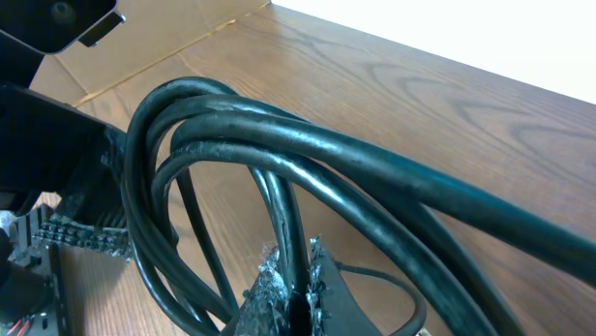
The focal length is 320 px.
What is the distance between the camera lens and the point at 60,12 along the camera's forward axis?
124 mm

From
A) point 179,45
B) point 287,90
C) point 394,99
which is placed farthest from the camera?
point 179,45

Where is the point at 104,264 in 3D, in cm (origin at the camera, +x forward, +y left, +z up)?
(45.7, 28.6, -14.4)

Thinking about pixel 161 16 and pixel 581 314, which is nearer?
pixel 581 314

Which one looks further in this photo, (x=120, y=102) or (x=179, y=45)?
(x=179, y=45)

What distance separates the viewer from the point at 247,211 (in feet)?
1.514

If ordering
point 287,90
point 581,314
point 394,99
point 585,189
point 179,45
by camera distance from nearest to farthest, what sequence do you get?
point 581,314 < point 585,189 < point 394,99 < point 287,90 < point 179,45

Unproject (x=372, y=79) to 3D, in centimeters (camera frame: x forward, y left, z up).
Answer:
(60.2, -14.3, 16.9)

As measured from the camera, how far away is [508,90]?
503 mm

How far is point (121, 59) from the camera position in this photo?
2.741ft

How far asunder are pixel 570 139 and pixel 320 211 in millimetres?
344

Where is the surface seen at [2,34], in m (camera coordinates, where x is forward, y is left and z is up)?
(0.124, 0.120, 0.054)

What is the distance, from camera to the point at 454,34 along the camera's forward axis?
0.558 meters

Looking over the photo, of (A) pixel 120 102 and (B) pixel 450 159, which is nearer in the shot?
(B) pixel 450 159

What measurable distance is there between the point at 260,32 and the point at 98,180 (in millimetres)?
791

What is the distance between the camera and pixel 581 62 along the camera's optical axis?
43.3 centimetres

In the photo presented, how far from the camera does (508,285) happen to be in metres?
0.323

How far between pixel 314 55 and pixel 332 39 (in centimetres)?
7.2

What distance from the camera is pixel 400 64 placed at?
61.5 cm

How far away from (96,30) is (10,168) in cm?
7.7

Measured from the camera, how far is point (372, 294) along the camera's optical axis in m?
0.346

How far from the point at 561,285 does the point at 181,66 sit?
0.868 meters

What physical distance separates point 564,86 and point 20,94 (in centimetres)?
61.7
